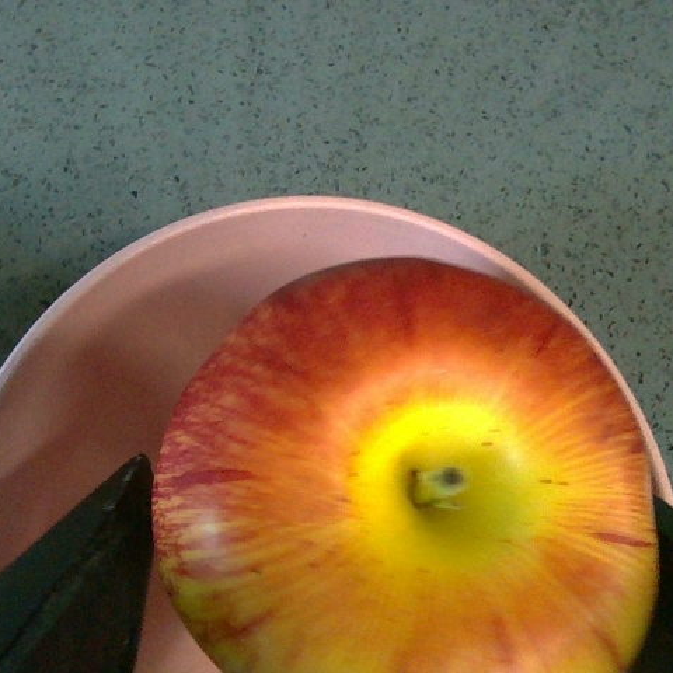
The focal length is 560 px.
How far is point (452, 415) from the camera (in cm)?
7.2
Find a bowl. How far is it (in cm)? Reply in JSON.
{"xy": [82, 400], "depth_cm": 11.3}
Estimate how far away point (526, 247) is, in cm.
18.8
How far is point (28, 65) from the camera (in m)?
0.191
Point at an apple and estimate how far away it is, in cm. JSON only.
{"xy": [403, 476], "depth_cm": 7.2}
